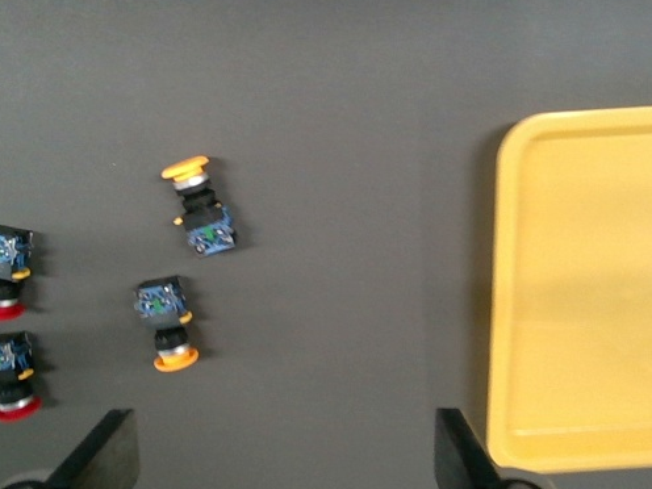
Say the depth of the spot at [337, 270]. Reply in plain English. Estimated at 45.7 cm.
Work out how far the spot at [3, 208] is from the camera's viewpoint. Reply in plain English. Depth: 43.4 cm.
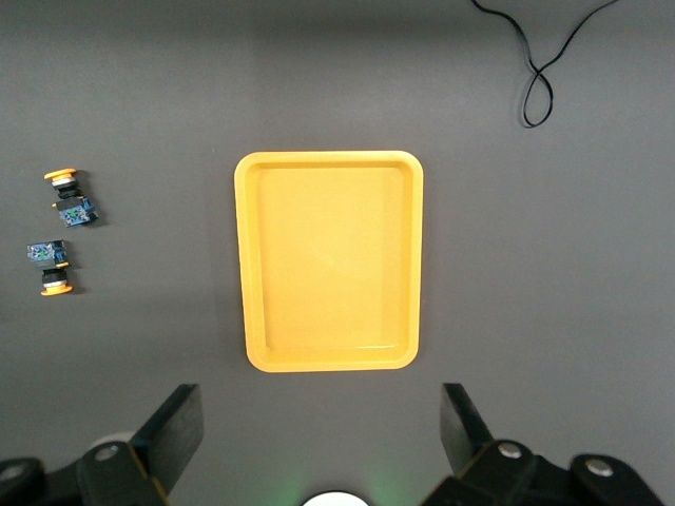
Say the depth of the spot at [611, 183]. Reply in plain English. Estimated at 61.6 cm.
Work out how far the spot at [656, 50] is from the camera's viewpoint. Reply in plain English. Depth: 57.6 cm.
